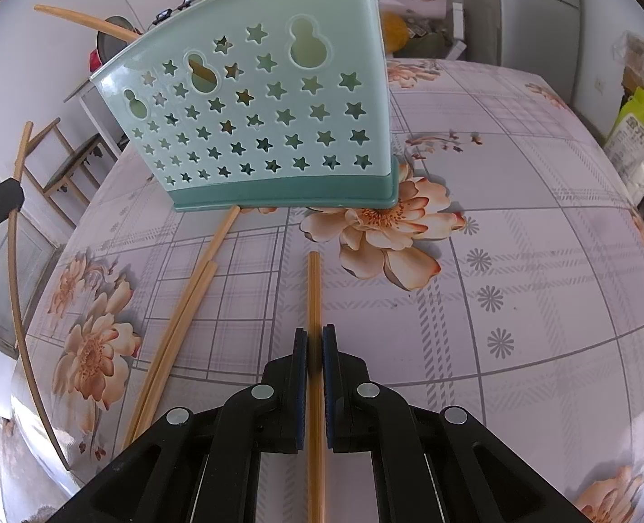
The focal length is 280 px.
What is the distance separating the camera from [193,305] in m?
0.152

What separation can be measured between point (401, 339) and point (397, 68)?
0.377 meters

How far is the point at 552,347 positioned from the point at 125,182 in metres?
0.456

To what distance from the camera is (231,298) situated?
15.3cm

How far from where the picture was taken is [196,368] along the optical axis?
5.17 inches

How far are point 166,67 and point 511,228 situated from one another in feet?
0.723

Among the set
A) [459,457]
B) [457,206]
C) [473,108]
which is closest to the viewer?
[459,457]

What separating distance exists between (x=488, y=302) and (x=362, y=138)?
10.6 centimetres

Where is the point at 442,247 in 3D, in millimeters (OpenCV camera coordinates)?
(67, -8, 144)

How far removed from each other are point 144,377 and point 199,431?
10.4 centimetres

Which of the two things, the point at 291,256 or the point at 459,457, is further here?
the point at 291,256

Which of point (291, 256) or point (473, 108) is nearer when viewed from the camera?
point (291, 256)

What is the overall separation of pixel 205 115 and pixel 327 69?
0.250 feet

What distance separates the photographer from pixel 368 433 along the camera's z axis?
6.3 cm

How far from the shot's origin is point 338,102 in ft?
0.391

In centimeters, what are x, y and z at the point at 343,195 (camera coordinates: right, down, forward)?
(1.4, -4.1, 16.9)

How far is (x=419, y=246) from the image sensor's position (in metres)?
0.148

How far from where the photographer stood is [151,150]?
16.4 centimetres

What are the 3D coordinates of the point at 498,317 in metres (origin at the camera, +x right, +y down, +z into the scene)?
(0.087, 0.027, 0.115)

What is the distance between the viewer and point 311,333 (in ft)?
0.414

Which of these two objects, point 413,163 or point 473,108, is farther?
point 473,108

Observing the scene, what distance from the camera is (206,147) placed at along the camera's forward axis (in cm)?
15.7

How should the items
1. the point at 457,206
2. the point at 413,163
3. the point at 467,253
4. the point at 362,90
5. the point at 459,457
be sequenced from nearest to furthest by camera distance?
the point at 459,457, the point at 362,90, the point at 467,253, the point at 457,206, the point at 413,163
